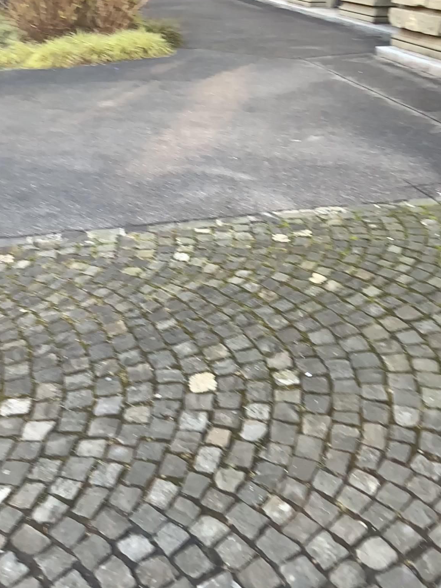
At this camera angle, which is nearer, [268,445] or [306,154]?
[268,445]

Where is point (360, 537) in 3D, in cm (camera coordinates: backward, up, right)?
(-168, -65, 38)

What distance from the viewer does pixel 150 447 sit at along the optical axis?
6.50ft

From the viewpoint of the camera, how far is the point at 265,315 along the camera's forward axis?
265cm

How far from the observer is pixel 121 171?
4.14 meters

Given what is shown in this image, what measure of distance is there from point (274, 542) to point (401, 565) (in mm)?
327

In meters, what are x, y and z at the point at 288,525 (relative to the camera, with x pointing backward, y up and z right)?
(-1.72, -0.64, 0.19)

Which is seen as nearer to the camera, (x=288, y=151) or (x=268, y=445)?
(x=268, y=445)

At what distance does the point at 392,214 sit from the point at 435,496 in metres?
2.12

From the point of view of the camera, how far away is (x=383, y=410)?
2121 mm

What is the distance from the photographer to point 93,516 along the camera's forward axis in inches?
68.5

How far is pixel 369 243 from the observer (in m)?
3.27

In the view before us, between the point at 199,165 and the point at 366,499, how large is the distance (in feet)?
10.0

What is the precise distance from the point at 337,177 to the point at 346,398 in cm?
233

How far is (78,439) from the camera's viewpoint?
6.59ft

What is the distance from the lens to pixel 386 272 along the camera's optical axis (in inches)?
118

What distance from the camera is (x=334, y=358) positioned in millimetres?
2384

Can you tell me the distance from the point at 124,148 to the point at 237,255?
2.04 meters

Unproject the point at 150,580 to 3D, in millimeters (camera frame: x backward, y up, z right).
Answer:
(-1576, -723, -177)

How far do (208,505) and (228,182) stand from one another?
105 inches
